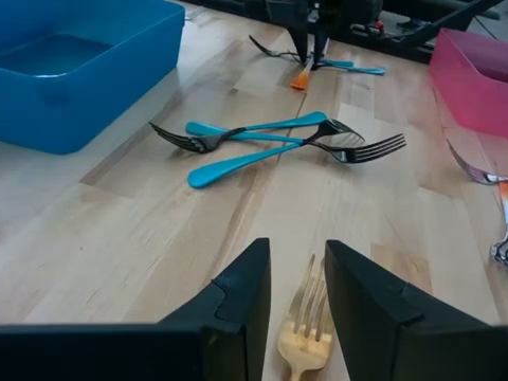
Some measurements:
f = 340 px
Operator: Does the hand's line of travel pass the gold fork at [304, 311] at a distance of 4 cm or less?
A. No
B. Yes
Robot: A
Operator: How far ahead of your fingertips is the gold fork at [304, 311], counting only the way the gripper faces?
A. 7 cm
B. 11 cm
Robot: A
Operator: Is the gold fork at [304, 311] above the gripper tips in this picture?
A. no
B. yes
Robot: A
